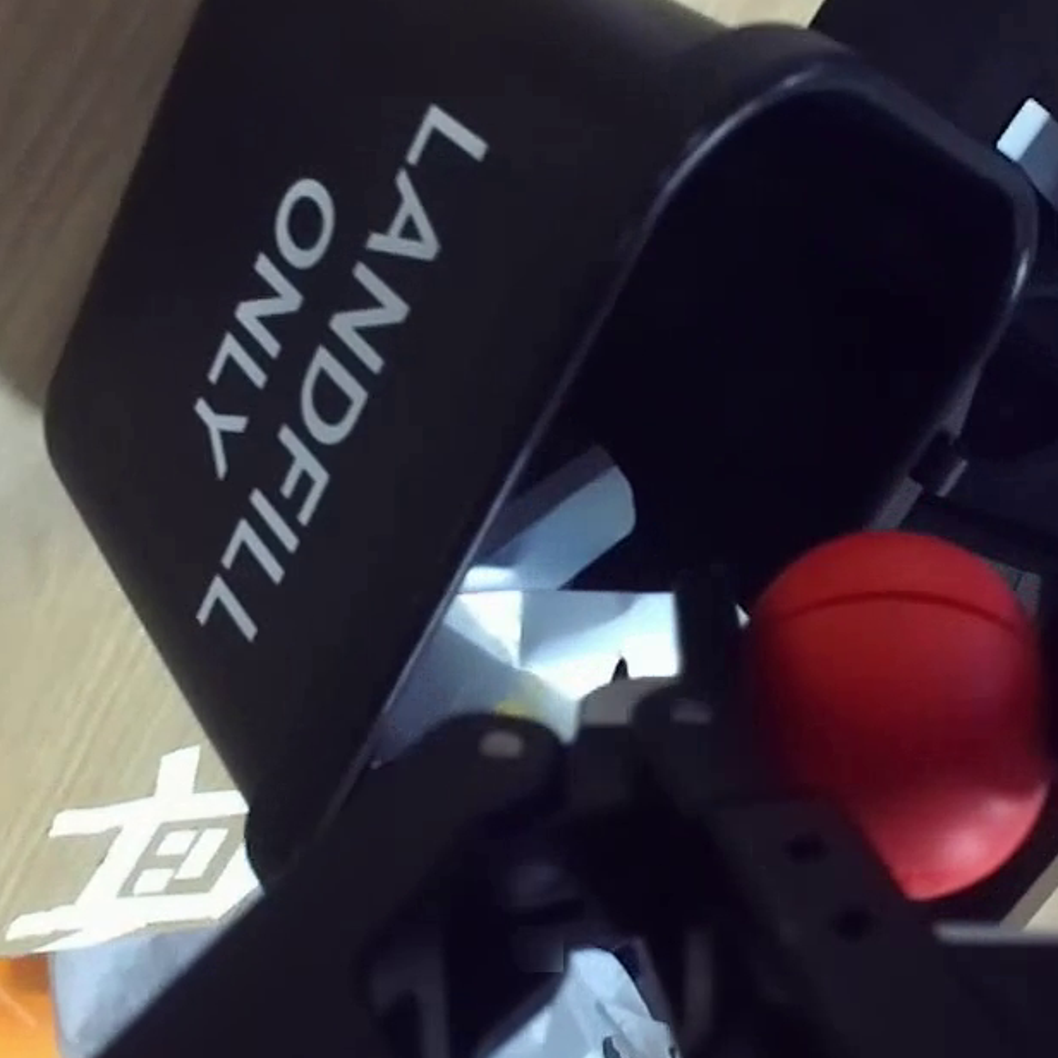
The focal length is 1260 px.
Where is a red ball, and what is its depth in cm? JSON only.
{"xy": [895, 672], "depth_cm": 14.7}
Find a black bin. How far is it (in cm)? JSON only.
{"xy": [528, 213], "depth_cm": 20.2}
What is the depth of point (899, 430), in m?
0.283
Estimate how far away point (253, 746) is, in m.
0.238
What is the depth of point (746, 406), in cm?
31.3
